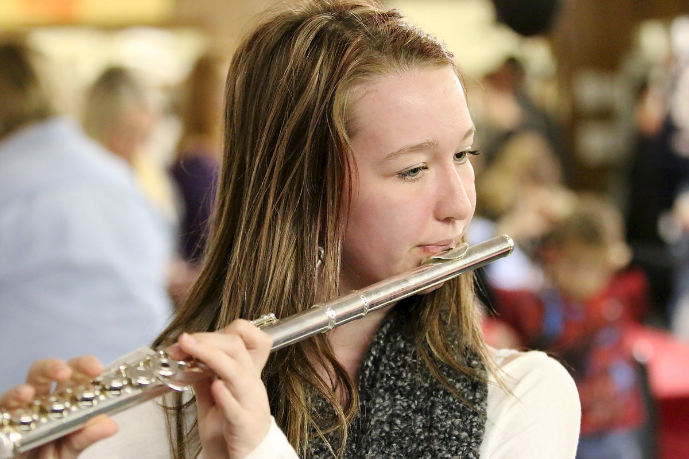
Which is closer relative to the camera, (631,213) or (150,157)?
(150,157)

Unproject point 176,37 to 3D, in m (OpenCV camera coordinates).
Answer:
(-1.10, -1.26, 10.78)

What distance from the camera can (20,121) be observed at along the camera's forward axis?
183 inches

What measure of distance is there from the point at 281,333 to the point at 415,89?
439 mm

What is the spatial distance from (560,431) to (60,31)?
28.0 ft

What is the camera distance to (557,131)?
37.8 feet

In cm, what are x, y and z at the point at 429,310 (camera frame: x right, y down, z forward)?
(13, 13, 255)

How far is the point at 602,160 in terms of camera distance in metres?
12.7

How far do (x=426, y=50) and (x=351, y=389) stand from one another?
1.67 feet

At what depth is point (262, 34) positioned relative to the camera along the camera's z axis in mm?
2426

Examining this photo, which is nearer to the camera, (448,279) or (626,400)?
(448,279)

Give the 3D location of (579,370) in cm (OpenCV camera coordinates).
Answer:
(64, 39, 450)

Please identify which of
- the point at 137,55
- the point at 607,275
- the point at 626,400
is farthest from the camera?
the point at 137,55

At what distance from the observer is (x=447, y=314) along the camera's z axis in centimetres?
259

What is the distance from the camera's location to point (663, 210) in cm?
1041

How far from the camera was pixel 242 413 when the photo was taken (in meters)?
1.80

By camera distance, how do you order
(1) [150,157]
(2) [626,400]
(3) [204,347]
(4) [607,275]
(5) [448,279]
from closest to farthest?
1. (3) [204,347]
2. (5) [448,279]
3. (2) [626,400]
4. (4) [607,275]
5. (1) [150,157]

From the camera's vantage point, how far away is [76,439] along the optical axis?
1.90 m

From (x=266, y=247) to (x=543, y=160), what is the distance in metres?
6.00

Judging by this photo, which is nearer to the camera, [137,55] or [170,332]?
[170,332]

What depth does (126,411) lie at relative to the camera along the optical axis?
2.45 metres

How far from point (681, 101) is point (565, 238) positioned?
5.51 meters

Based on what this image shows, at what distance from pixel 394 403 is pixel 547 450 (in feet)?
0.75
